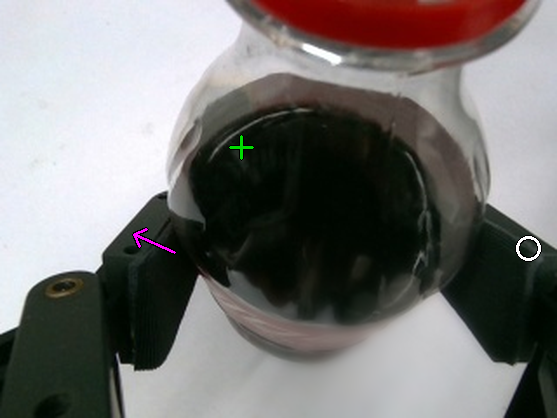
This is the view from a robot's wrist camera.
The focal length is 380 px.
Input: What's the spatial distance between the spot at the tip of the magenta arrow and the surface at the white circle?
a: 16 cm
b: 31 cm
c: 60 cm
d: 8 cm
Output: d
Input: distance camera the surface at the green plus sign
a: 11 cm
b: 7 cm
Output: b
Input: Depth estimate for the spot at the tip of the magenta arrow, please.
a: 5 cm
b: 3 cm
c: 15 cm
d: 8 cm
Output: d
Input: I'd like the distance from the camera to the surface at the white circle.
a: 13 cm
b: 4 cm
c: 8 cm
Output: c
